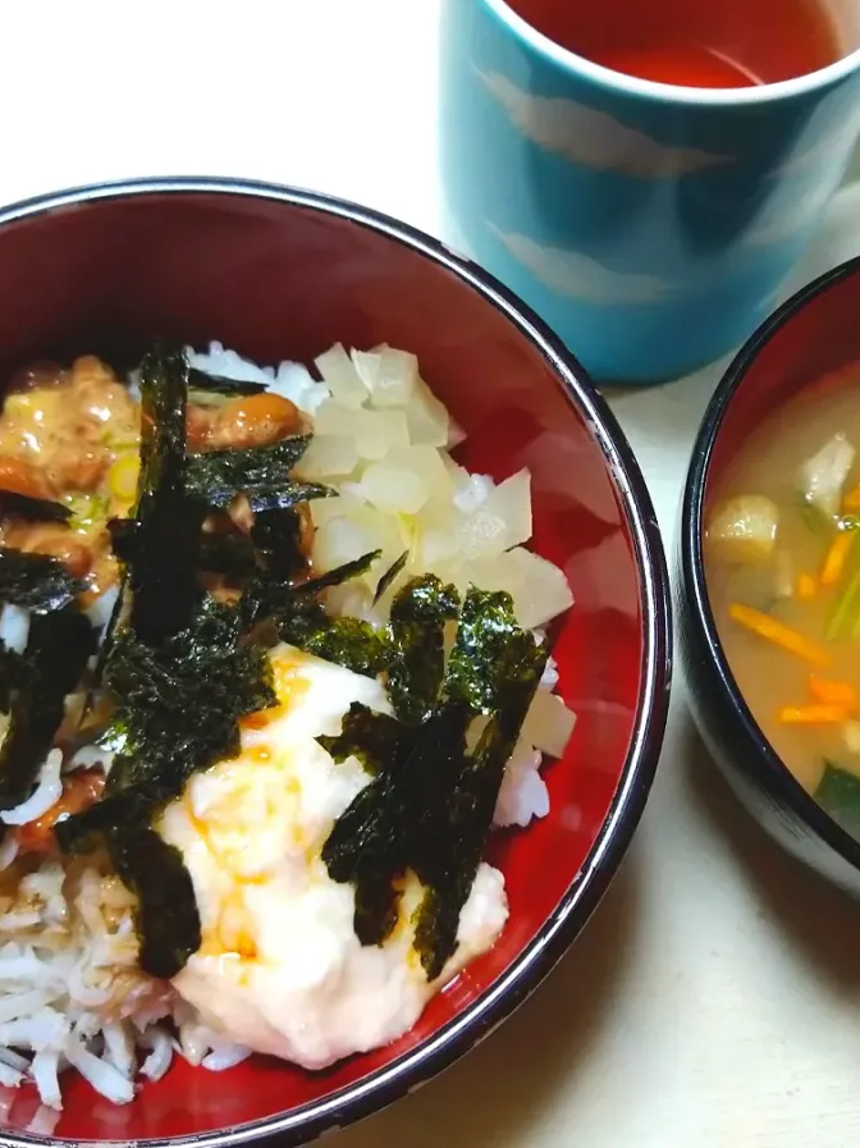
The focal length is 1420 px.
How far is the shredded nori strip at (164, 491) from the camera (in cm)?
24.2
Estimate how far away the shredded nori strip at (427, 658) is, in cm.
23.9
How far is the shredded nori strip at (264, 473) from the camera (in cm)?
25.1
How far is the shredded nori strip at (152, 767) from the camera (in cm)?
22.7
